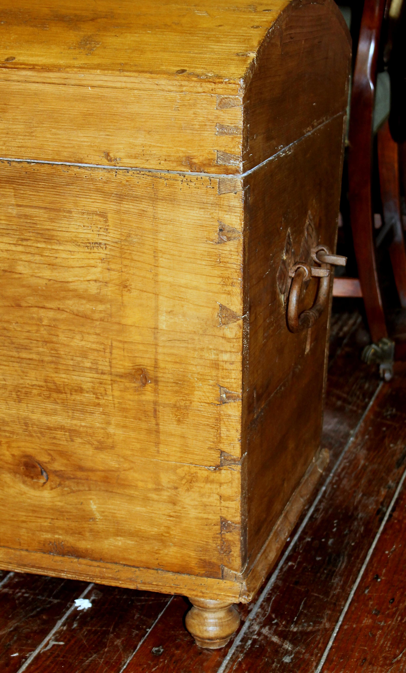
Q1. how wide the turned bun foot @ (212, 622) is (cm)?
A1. 6.0 cm

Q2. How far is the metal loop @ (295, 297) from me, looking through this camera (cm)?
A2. 133.4 cm

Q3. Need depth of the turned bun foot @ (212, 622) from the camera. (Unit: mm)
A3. 1359 mm

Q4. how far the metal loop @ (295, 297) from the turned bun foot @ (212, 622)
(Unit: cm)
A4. 38.3 cm

